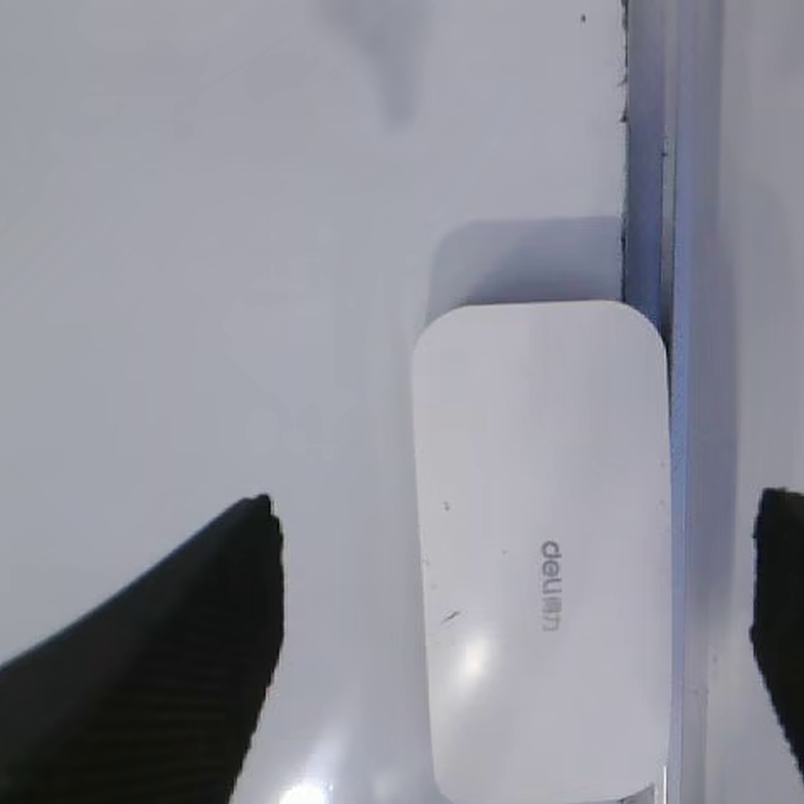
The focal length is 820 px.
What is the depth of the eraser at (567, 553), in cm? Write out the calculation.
Real size: about 5.9 cm
Opposite edges: (421, 558), (666, 550)
Apparent size = sqrt((666 - 421)^2 + (558 - 550)^2) = 245 px
Depth = focal length * real size / apparent size = 820 * 5.9 / 245 = 19.7 cm
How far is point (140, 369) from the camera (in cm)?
20.8
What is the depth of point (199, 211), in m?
0.20
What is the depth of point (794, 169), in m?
0.23
